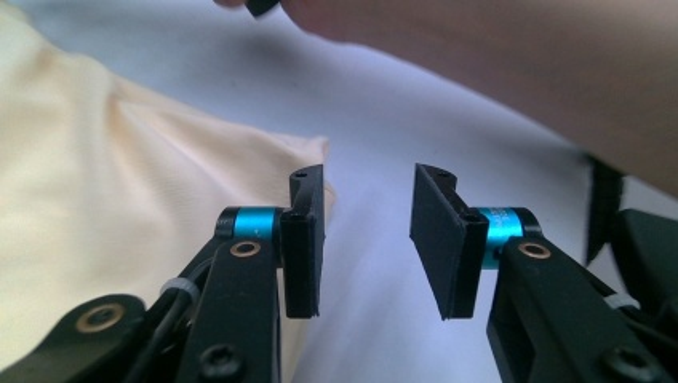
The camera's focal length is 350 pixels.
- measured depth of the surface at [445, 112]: 214 mm
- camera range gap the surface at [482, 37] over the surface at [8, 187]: 30 mm
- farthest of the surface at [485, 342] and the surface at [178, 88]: The surface at [178, 88]
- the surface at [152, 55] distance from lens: 195 mm
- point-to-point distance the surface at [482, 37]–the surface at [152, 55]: 176 mm
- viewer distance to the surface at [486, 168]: 193 mm
